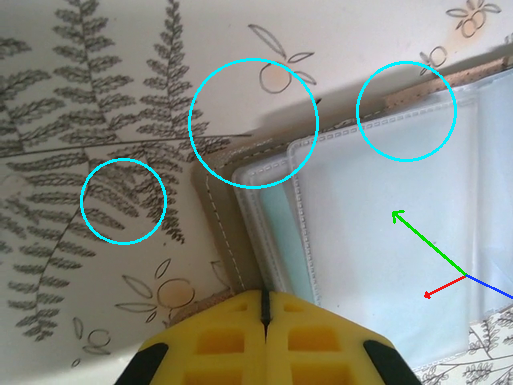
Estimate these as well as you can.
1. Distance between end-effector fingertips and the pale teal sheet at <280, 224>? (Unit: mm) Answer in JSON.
{"value_mm": 27}
